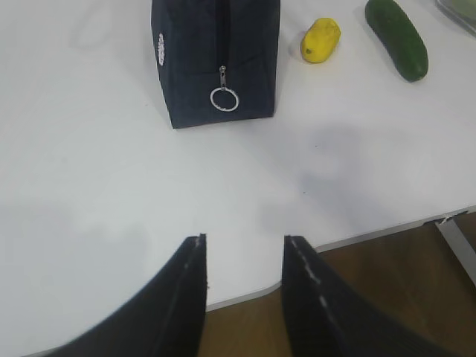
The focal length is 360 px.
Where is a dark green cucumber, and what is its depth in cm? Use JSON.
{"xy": [389, 21], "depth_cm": 49.6}
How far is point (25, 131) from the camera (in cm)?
44.0
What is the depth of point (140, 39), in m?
0.536
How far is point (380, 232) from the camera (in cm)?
35.6
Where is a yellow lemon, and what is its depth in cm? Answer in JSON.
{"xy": [321, 39], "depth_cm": 46.8}
